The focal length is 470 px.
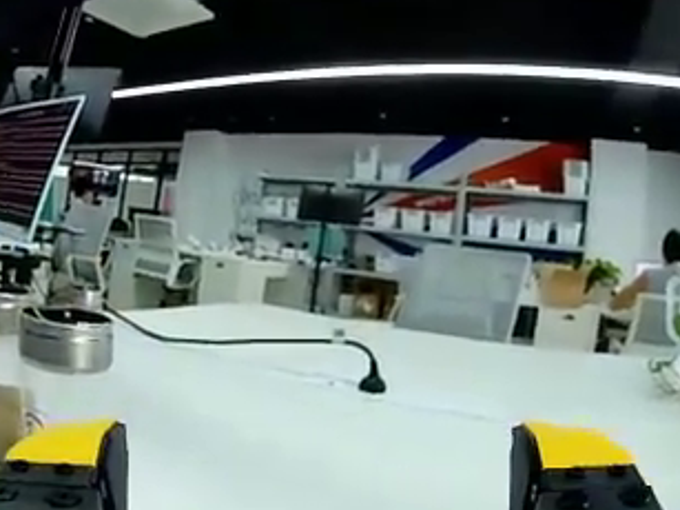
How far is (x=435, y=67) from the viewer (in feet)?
11.77

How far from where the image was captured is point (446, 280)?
1.65 metres

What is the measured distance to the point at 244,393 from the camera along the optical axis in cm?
52.4

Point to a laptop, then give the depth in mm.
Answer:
(21, 165), 636 mm

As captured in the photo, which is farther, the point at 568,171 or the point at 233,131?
the point at 233,131

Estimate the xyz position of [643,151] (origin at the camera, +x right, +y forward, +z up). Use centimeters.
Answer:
(350.1, 444.2, 110.1)

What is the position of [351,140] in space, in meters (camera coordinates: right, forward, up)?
(0.143, 5.701, 1.421)

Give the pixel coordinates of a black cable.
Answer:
[249, 340]

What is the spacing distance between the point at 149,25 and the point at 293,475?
378.5cm

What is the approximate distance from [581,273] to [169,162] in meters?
4.86

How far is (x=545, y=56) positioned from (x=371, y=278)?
3.20 m

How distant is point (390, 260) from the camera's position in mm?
5528

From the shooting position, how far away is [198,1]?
2.84 metres

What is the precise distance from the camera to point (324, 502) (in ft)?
0.98

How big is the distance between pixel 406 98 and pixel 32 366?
5298mm

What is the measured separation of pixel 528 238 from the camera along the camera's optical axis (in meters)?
4.80

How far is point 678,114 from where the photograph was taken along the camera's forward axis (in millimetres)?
4080

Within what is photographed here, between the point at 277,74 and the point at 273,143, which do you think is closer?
the point at 277,74

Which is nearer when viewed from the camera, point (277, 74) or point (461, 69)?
point (461, 69)
